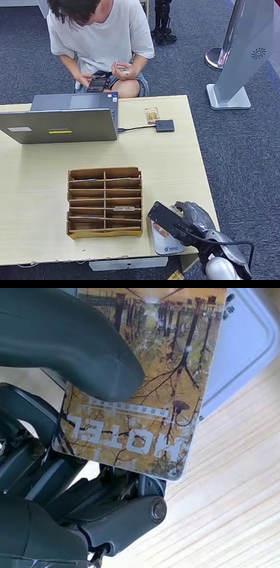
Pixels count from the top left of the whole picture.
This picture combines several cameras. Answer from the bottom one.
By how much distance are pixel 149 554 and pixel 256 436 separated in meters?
0.110

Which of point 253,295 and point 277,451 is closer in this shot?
point 253,295

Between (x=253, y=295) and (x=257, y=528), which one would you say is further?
(x=257, y=528)

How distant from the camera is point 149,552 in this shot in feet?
0.758

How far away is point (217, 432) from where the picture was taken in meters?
0.192

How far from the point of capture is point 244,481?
0.676 feet

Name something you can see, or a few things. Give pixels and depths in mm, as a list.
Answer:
- card reader (249,330): 143 mm

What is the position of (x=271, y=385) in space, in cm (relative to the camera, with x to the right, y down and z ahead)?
(7.1, -2.3, 18.0)

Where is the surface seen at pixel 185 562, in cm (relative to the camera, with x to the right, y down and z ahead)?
(3.2, 9.5, 23.4)

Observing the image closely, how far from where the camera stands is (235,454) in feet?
0.650

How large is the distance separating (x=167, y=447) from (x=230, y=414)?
0.249ft

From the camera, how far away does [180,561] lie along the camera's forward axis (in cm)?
23.4

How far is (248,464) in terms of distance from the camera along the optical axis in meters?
0.201

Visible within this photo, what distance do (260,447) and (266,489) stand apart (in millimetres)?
31

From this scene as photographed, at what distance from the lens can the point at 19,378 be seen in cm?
18.1

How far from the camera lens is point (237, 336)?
0.144 meters

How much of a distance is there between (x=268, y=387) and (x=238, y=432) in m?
0.030
